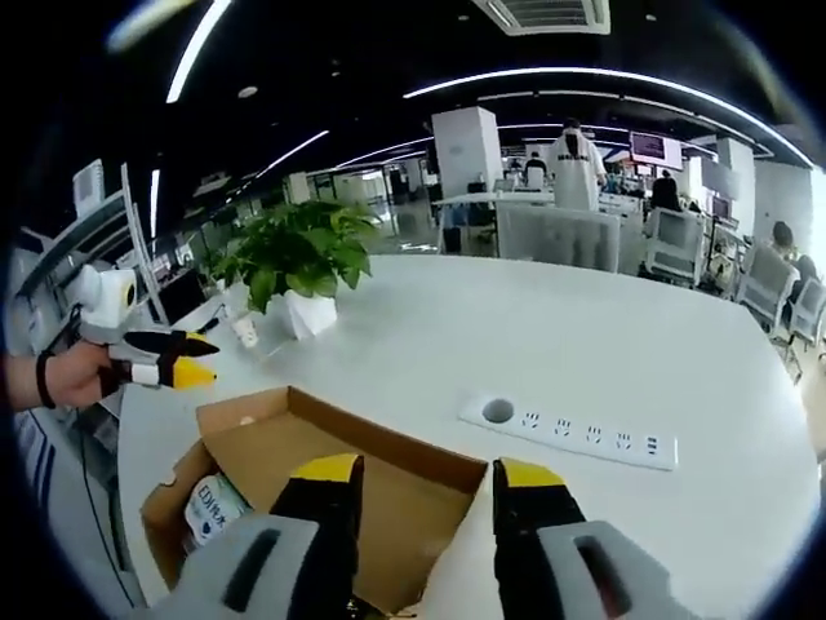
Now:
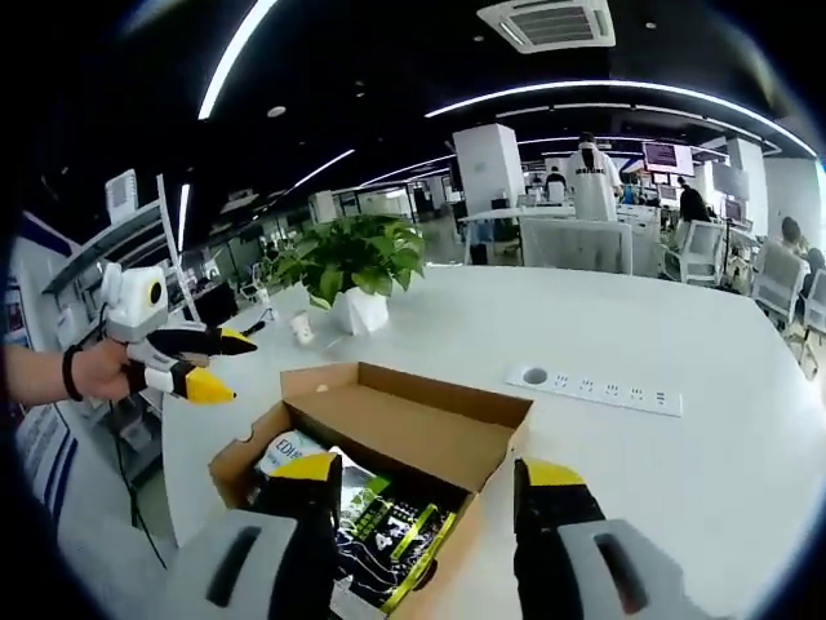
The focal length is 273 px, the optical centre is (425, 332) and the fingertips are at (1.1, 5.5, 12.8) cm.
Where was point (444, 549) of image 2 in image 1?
out of view
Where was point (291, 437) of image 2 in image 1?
[211, 483]
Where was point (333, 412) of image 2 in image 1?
[252, 457]
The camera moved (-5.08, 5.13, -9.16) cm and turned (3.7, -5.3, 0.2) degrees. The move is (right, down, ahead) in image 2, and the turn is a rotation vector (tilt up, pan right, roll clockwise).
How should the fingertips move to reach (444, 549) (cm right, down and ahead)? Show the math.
Match in image 1: out of view, so can't triangulate
Estimated depth ≈ 14.2 cm
Right of the camera ≈ 1.3 cm
Down from the camera ≈ 14.8 cm
Offset = (right, down, depth) − fingertips = (1.3, 14.8, 14.2) − (1.1, 5.5, 12.8) = (0.2, 9.3, 1.4) cm
Between the fingers? no
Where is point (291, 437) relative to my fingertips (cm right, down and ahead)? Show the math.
Match in image 1: (211, 483)
Lens distortion: too large to triangulate
Estimated depth ≈ 30.4 cm
Right of the camera ≈ -17.5 cm
Down from the camera ≈ 13.6 cm
Offset = (right, down, depth) − fingertips = (-17.5, 13.6, 30.4) − (1.1, 5.5, 12.8) = (-18.6, 8.1, 17.6) cm
Between the fingers? no
